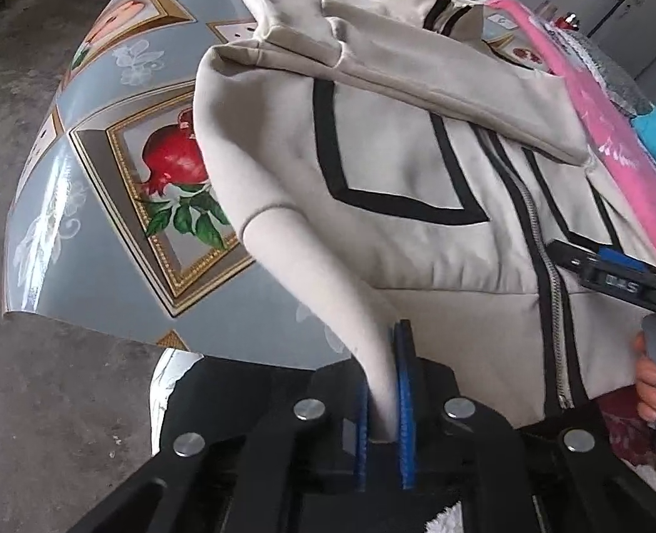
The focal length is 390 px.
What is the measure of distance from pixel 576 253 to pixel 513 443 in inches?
9.28

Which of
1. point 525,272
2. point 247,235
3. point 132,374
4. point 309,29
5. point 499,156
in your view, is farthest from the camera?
point 132,374

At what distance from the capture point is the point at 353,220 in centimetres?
20.8

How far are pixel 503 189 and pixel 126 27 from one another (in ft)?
1.117

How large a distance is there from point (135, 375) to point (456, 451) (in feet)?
2.069

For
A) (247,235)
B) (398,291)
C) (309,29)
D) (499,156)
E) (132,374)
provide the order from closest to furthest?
(247,235)
(398,291)
(309,29)
(499,156)
(132,374)

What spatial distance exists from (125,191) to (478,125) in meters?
0.314

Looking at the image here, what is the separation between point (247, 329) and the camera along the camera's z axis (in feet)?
0.542

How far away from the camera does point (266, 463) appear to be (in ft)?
0.216

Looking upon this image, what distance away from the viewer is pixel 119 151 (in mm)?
180

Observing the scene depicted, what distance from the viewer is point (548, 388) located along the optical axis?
215mm

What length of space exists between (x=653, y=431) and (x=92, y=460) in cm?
72.3

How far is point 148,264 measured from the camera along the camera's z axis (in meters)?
0.160

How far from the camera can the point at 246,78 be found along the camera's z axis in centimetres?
23.2

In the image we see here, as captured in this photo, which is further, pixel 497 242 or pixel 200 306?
pixel 497 242

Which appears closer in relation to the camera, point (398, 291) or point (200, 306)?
point (200, 306)

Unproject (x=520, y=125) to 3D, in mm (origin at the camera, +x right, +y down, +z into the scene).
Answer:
(202, -149, 347)

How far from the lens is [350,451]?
0.240ft

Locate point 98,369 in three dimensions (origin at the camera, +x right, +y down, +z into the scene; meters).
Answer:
(-0.395, 0.179, 0.552)

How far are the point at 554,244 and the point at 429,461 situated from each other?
0.839ft

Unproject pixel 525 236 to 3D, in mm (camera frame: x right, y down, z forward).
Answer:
(145, -20, 253)

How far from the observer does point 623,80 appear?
783 millimetres

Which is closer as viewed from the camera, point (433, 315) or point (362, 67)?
point (433, 315)
